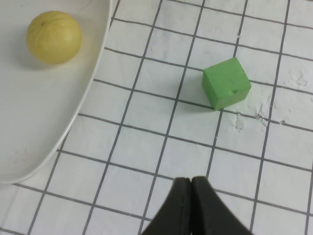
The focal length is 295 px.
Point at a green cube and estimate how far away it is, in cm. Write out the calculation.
Pixel: (225, 83)
Endpoints: (205, 92), (246, 74)
Size in pixels = √((246 − 205)² + (92 − 74)²) = 45 px
Physical size ≈ 4.6 cm
Depth = focal length × physical size / size in pixels = 295 × 4.6 / 45 = 30.2 cm
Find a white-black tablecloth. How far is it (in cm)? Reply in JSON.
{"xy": [305, 163], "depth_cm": 29.1}
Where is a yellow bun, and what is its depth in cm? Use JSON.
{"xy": [54, 36], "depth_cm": 28.8}
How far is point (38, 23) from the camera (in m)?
0.29
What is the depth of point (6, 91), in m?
0.32
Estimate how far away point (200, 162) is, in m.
0.29
